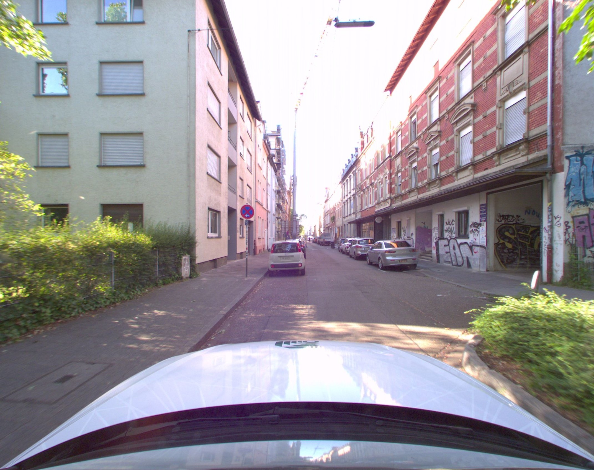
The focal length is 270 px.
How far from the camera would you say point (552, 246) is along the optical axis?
849 cm

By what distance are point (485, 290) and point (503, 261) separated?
4517 millimetres

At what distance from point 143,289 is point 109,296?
126 centimetres

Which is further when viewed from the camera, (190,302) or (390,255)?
(390,255)

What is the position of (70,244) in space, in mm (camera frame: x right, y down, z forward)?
(-4036, 176, 4702)

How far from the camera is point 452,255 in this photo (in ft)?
46.2

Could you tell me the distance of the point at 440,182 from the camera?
15.3m

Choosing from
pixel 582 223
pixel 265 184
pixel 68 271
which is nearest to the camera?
pixel 68 271

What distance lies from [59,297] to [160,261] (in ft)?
11.7

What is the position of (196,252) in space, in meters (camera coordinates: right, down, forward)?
(-3.93, 0.67, 10.39)

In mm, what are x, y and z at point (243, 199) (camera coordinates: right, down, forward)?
(-3891, -2497, 19064)

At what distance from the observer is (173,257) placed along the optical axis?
8.91 metres

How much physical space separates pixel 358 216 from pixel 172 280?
100 feet

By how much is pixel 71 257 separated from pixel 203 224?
20.9 ft

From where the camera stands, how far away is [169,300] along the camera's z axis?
647 cm

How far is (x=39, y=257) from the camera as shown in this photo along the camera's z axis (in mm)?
4357

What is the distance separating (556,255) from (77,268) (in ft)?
41.6

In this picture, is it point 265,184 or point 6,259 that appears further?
point 265,184

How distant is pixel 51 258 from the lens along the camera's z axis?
4.39 meters

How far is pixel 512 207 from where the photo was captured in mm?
11471

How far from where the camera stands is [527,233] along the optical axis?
452 inches

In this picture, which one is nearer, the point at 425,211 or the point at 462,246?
the point at 462,246

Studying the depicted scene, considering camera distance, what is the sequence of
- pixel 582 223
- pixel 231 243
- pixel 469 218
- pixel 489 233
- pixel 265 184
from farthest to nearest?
1. pixel 265 184
2. pixel 231 243
3. pixel 469 218
4. pixel 489 233
5. pixel 582 223
